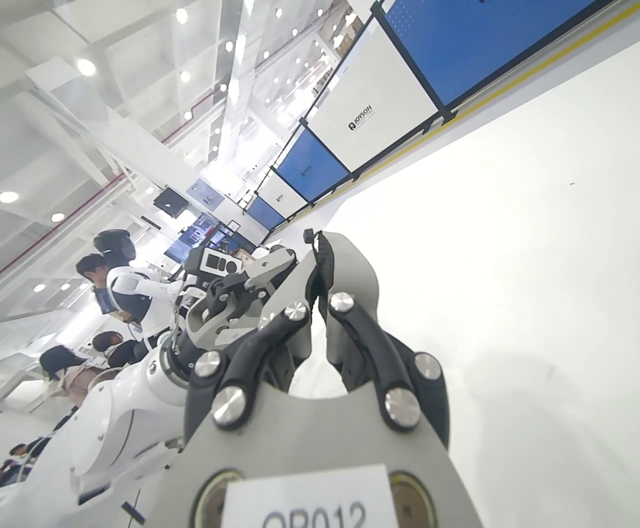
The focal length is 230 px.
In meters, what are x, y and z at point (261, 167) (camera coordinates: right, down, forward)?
(-1.843, -2.020, 5.582)

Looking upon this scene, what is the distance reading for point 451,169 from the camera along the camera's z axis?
39.2cm

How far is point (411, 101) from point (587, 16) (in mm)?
1005

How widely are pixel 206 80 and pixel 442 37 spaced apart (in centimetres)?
457.7

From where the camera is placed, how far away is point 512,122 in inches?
13.61

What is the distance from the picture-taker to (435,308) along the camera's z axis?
0.24 m

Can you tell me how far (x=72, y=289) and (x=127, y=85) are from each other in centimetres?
376.9

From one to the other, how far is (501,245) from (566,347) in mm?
109

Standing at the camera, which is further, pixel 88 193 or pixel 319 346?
pixel 88 193

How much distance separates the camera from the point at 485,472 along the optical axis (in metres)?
0.14

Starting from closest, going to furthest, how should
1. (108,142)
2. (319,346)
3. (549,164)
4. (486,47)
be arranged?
(549,164) → (319,346) → (486,47) → (108,142)

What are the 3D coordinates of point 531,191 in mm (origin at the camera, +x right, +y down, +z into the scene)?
(214, -62, 243)

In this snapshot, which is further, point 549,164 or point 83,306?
point 83,306

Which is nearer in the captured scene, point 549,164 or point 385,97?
point 549,164

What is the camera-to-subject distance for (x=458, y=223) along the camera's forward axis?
29.6 cm

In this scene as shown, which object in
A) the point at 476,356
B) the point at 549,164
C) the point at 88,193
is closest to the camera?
the point at 476,356

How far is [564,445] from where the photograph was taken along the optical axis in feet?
0.40

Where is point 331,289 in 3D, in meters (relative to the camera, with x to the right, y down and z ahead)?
(-0.001, 0.018, 0.097)

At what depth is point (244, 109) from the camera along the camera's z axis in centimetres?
511.2

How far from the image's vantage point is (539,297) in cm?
17.7

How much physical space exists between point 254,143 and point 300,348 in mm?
6263

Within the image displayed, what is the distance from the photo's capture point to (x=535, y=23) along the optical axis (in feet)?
4.17

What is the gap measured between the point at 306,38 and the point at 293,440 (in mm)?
6985
